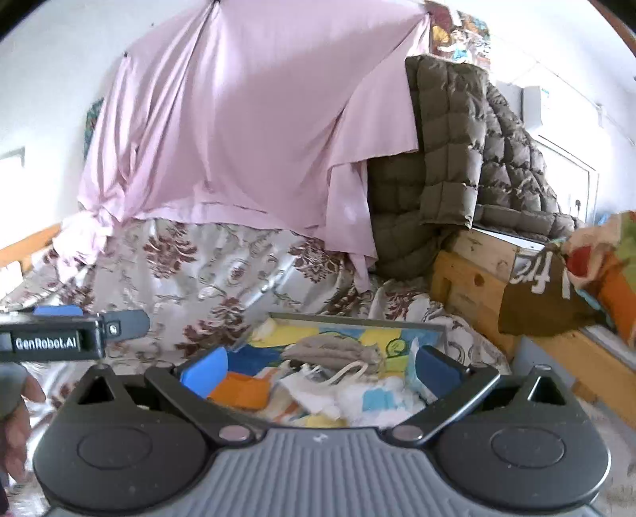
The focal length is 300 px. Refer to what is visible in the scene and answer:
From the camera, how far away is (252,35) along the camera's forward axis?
0.841 m

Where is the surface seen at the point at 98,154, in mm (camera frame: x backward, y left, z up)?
(-844, 884, 481)

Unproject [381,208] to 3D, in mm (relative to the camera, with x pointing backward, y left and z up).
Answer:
(-764, -159, 180)

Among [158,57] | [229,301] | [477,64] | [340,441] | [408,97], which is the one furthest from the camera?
[477,64]

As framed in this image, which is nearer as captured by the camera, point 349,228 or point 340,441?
point 340,441

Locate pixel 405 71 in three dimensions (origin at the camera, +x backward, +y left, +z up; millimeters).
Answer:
(-641, -229, 559)

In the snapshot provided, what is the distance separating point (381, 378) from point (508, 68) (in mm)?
1629

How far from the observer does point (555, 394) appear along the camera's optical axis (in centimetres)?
6.0

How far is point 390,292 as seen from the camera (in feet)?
2.301

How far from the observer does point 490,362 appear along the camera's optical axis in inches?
15.91

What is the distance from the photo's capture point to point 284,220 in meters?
0.951

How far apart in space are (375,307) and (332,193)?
0.323m

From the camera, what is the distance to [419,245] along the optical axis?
0.695 meters

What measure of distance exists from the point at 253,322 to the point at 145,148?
2.601 ft

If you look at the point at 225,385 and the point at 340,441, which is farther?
the point at 225,385

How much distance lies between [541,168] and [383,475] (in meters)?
0.952

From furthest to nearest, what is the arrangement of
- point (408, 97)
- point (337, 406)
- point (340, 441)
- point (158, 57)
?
point (158, 57), point (408, 97), point (337, 406), point (340, 441)

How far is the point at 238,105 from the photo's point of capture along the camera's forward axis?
891mm

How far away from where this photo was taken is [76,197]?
0.916 m

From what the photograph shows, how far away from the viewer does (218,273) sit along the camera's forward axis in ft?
2.099

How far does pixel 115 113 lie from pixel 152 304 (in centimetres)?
87.4

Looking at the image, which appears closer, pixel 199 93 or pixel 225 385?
pixel 225 385

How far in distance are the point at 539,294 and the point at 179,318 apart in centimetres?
64.3
